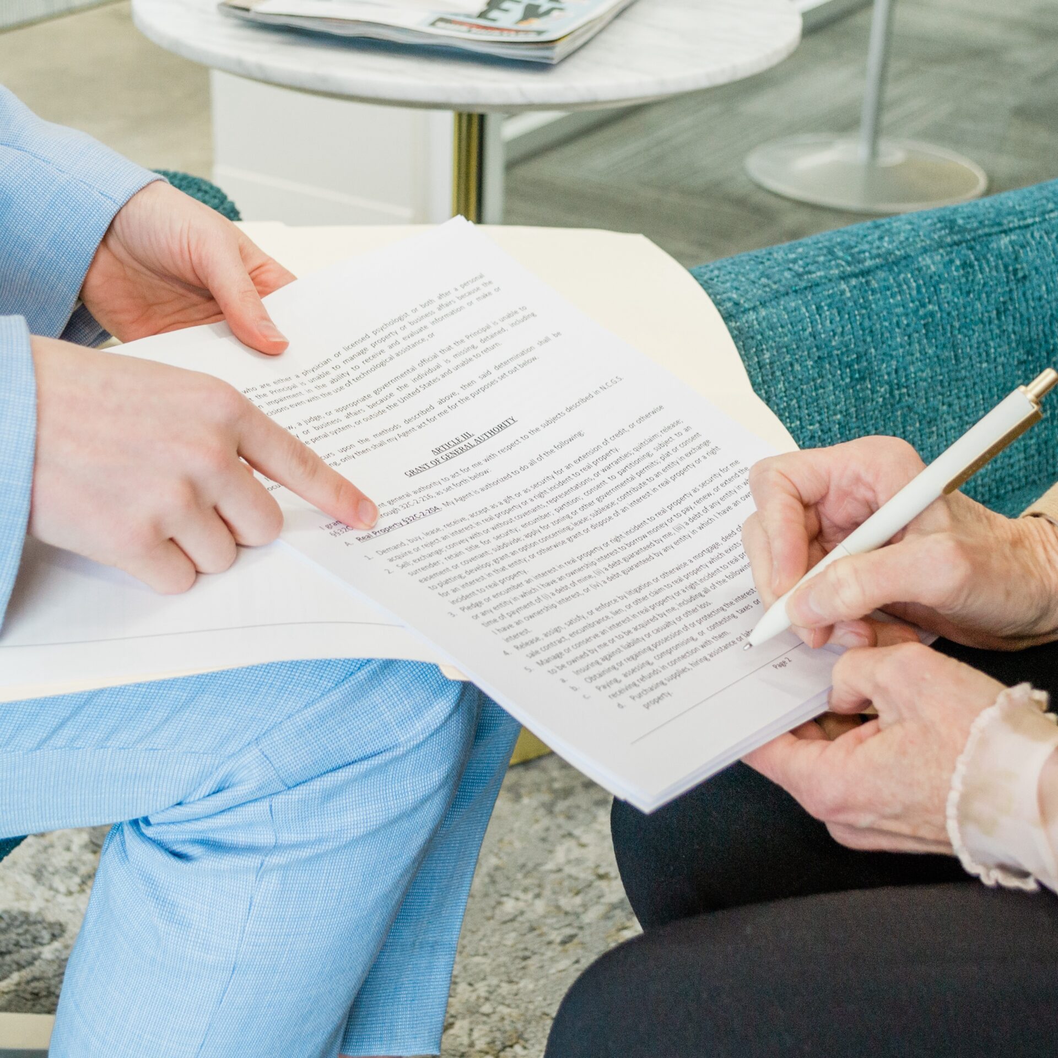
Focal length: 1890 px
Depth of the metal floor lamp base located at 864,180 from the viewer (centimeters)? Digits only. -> 263.2
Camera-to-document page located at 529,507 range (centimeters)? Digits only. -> 74.3
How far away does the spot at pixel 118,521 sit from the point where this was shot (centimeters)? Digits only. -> 67.7
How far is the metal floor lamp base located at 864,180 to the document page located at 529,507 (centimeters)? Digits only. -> 200.4
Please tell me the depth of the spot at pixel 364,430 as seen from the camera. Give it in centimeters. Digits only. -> 78.1
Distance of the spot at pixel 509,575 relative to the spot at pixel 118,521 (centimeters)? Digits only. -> 14.5
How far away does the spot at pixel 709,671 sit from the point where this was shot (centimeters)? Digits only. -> 68.1
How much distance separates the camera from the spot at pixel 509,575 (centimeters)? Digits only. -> 70.9
